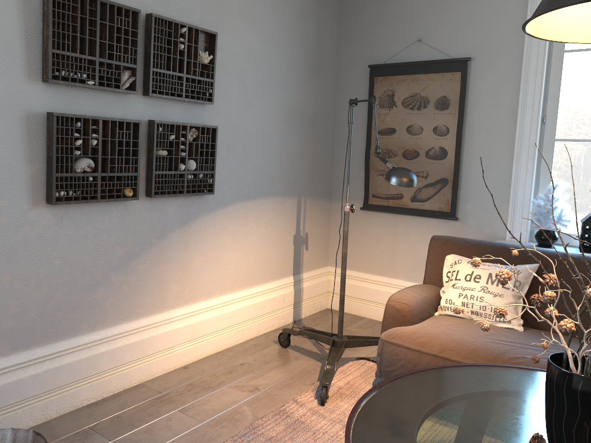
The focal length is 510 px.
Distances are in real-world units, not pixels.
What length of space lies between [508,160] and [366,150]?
106 centimetres

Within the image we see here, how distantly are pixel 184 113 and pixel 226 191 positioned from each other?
58 cm

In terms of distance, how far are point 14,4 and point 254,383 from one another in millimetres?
2198

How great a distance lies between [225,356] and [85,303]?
1.03 metres

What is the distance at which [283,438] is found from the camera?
2.31 meters

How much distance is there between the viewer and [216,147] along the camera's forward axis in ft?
10.1

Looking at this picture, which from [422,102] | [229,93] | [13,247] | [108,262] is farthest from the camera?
[422,102]

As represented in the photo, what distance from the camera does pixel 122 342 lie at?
2.74 metres

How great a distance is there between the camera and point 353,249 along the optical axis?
4.24 m

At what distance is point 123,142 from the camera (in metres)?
2.56

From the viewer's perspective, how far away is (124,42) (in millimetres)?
2553

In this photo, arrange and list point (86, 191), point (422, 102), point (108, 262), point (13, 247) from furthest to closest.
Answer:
point (422, 102), point (108, 262), point (86, 191), point (13, 247)

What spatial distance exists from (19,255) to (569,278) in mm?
2734

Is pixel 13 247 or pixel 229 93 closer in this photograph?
pixel 13 247

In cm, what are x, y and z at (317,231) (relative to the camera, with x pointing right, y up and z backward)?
(18, -11, -420)

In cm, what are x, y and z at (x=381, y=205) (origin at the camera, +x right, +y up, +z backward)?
(67, 10, -402)

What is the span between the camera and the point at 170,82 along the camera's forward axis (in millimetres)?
2765

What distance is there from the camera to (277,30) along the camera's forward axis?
353cm

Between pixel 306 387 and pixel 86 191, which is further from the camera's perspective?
pixel 306 387

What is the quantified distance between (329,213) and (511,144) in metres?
1.53

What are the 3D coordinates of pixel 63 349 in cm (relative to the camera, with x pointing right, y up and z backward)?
(-112, -64, -247)

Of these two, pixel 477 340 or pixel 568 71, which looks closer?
pixel 477 340

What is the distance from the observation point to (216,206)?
323 cm
